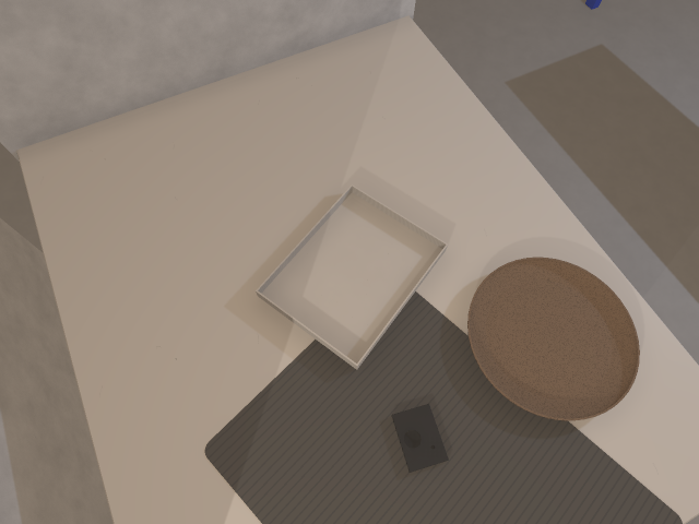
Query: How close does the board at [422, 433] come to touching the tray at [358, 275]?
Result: 3 inches
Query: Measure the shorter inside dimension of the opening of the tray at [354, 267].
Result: 7 inches
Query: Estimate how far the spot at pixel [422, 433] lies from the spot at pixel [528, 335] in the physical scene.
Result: 8 inches
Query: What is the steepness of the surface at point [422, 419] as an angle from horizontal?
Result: 0°
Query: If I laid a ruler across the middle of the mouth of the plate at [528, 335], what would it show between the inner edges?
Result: 9 inches
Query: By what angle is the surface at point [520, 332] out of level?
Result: 0°
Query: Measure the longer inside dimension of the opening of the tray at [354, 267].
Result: 9 inches
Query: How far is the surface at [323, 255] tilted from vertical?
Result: 90°
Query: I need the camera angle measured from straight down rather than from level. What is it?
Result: 26°
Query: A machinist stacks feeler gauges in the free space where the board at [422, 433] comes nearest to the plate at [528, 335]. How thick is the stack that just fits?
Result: 3 inches
